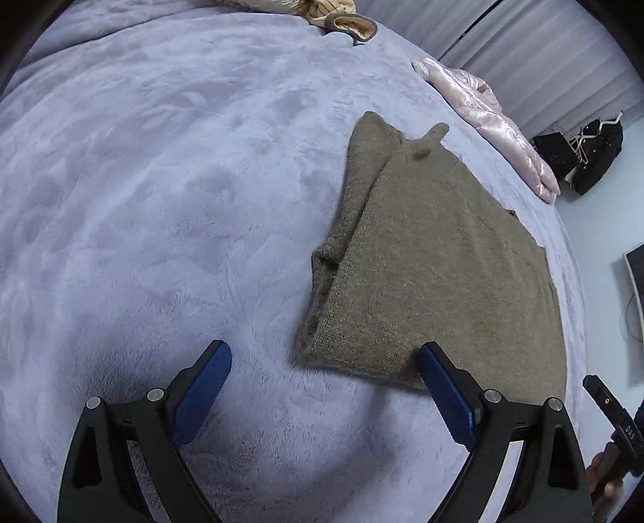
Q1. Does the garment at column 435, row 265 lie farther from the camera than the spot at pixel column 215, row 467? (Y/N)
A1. Y.

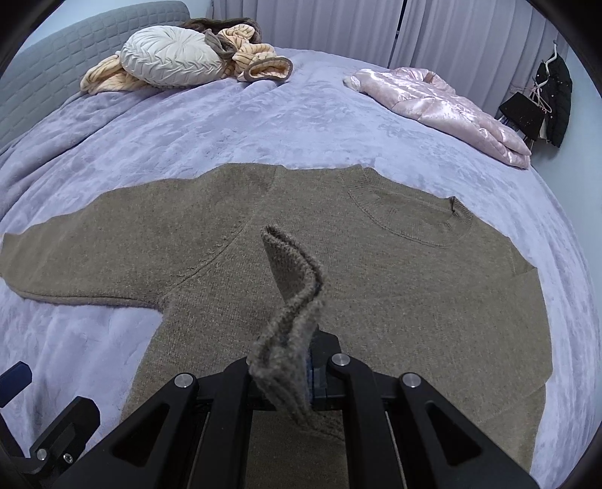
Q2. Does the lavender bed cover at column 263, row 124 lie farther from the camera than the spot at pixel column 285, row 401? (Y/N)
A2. Y.

